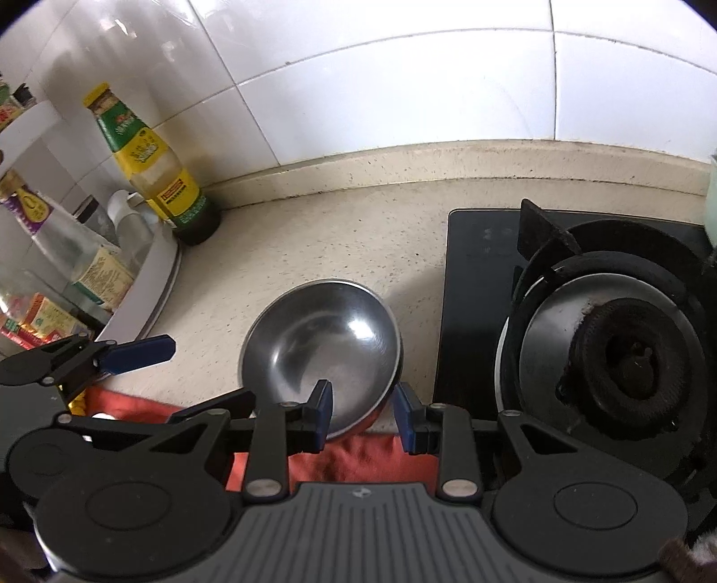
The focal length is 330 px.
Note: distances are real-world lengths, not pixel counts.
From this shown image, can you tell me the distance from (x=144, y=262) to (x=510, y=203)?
417 mm

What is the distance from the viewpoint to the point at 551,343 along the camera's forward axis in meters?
0.21

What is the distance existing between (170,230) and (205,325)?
0.17 metres

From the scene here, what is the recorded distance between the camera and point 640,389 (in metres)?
0.15

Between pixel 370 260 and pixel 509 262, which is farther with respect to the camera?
pixel 370 260

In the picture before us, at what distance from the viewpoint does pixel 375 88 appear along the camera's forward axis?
277 mm

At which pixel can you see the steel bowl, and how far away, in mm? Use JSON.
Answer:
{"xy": [320, 354], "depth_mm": 217}

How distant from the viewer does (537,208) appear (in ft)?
0.64

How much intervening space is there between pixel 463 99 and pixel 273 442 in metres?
0.33

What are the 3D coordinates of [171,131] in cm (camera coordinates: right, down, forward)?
(-25.2, -23.6, 34.5)

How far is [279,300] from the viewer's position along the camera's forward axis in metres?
0.22

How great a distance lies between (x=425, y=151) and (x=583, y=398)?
0.28 m

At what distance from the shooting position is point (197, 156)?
15.05 inches

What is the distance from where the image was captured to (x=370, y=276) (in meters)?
0.30

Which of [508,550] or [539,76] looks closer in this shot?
[508,550]

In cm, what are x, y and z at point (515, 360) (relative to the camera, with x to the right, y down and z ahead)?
(10.6, 3.6, 21.0)

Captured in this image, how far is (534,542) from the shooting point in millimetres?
38
